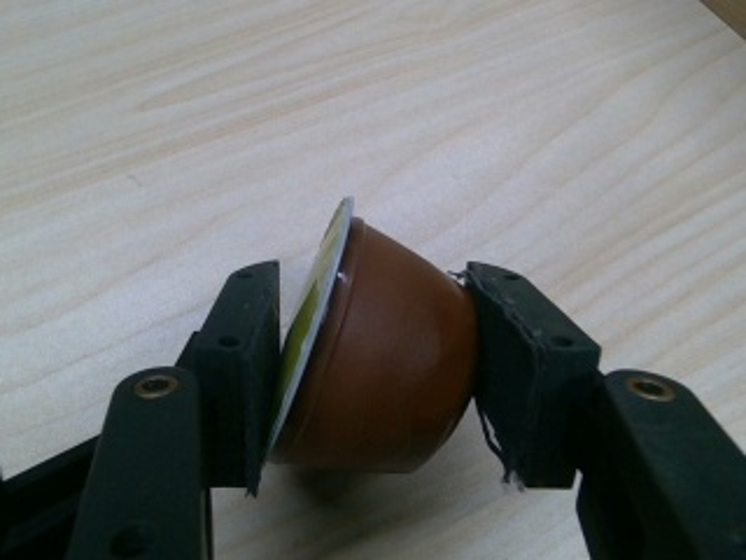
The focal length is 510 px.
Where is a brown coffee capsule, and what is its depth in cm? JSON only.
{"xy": [383, 393], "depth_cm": 7.8}
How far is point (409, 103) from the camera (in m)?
0.157
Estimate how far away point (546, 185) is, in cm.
14.5
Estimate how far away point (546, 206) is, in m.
0.142
